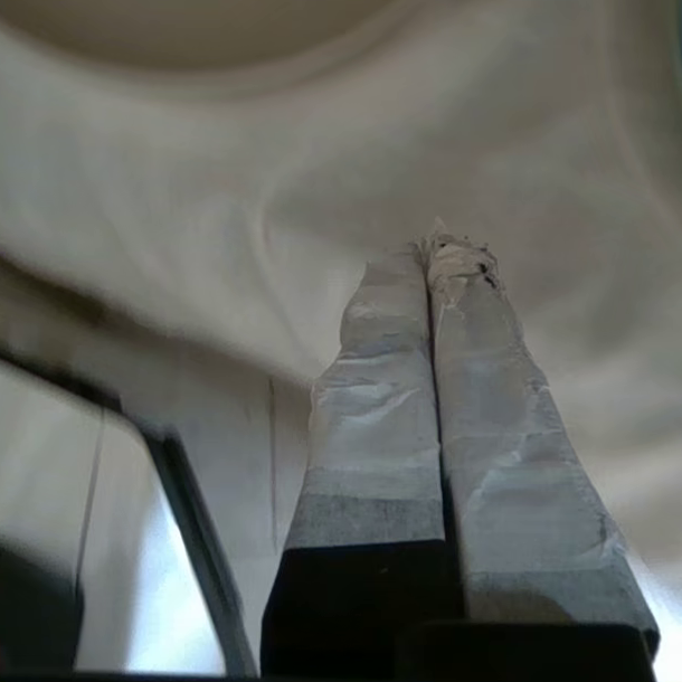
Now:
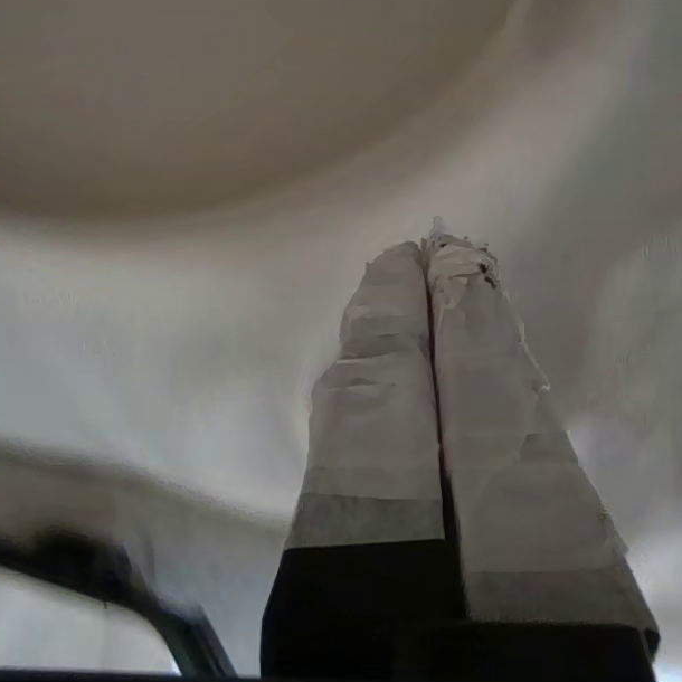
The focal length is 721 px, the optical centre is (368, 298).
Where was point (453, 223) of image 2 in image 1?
[384, 108]
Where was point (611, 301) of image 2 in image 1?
[483, 176]
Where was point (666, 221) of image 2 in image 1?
[530, 126]
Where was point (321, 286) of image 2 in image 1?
[287, 138]
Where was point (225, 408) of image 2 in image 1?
[212, 215]
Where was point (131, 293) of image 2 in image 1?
[157, 124]
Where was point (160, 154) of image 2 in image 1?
[189, 32]
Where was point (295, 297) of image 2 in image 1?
[268, 143]
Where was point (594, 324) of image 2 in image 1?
[468, 190]
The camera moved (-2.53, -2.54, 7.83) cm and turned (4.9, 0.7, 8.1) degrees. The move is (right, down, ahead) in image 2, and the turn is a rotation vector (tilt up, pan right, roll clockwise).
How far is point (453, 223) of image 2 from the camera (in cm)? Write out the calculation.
In image 1: (384, 108)
Lens distortion: small
With the camera's turn undone = (384, 108) rotated by (-4.9, -0.7, -8.1) degrees = (353, 173)
Shift in x = 353 - 453 = -100 px
Pixels from centre = 353 - 368 = -15 px
Depth = (focal length * move right - pixels from centre * move ahead) / shift = (721 * (-2.53) - (-15) * 7.83) / (-100) = (-1824.13 - (-117.45)) / (-100) = -1706.68 / (-100) = 17.1 cm
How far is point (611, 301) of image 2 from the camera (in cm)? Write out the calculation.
In image 1: (483, 176)
Lens distortion: small
With the camera's turn undone = (483, 176) rotated by (-4.9, -0.7, -8.1) degrees = (459, 225)
Shift in x = 459 - 611 = -152 px
Pixels from centre = 459 - 368 = 91 px
Depth = (focal length * move right - pixels from centre * move ahead) / shift = (721 * (-2.53) - 91 * 7.83) / (-152) = (-1824.13 - 712.53) / (-152) = -2536.66 / (-152) = 16.7 cm
